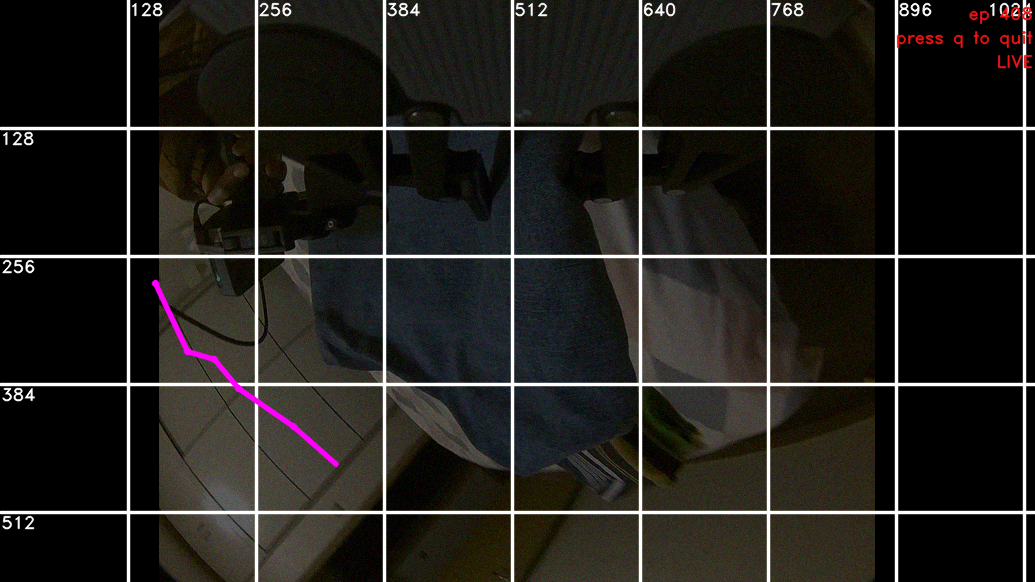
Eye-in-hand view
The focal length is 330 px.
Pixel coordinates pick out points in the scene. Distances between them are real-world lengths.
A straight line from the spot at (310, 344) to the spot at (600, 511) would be 2.24 m long.
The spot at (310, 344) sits 2.08 m from the camera.
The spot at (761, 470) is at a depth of 1.04 m.
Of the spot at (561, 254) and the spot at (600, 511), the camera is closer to the spot at (561, 254).
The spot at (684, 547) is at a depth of 1.01 m.
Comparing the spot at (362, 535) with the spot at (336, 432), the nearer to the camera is the spot at (336, 432).
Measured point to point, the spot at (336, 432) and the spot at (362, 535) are 1.65 m apart.
